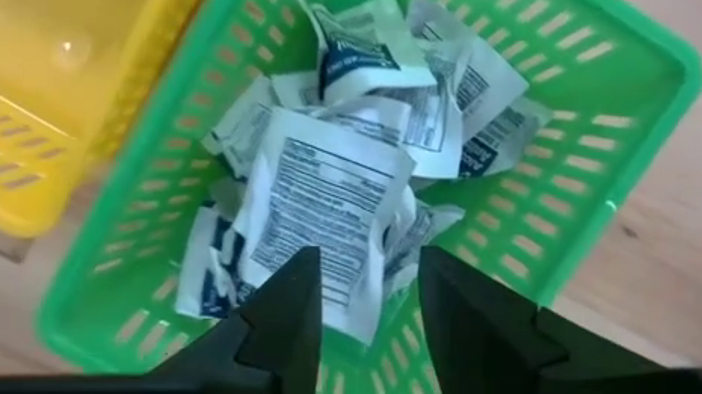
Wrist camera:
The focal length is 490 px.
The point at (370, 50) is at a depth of 14.5 centimetres.
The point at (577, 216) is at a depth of 13.3 centimetres.
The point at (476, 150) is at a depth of 17.1 centimetres.
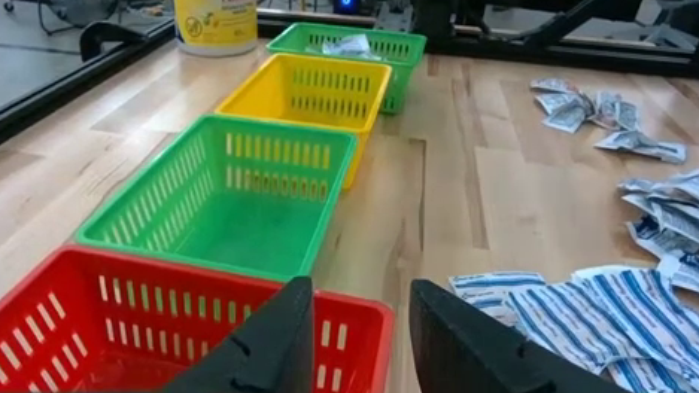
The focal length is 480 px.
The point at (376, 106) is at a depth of 40.5 centimetres.
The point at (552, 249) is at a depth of 35.6 centimetres.
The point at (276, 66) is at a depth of 45.7 centimetres.
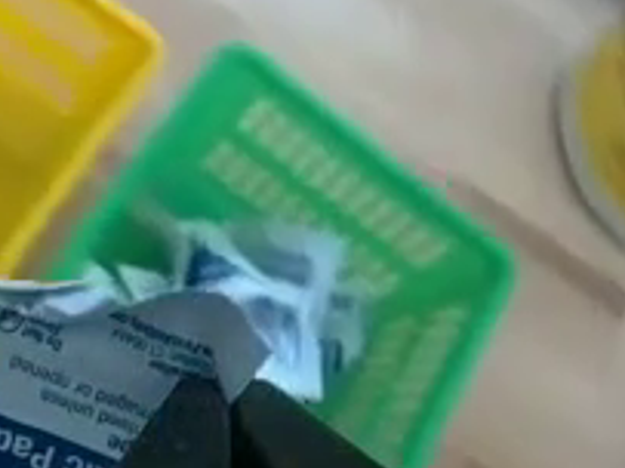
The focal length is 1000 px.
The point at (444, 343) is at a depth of 31.2 centimetres.
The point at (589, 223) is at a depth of 41.6 centimetres.
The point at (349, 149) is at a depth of 30.8 centimetres.
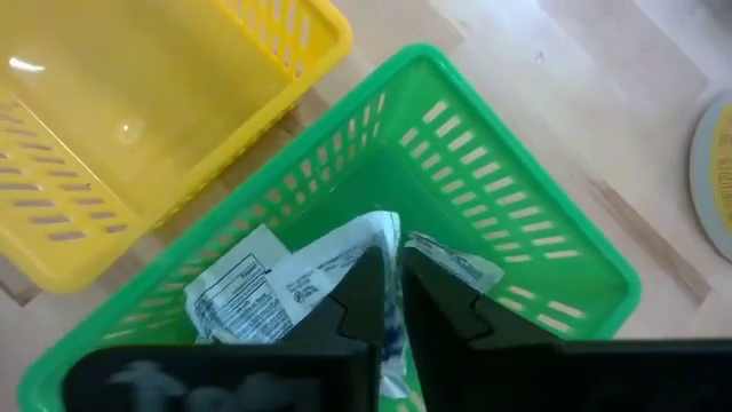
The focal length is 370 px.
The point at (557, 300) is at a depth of 14.2 centimetres.
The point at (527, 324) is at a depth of 6.5 centimetres.
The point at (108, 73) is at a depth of 15.6 centimetres.
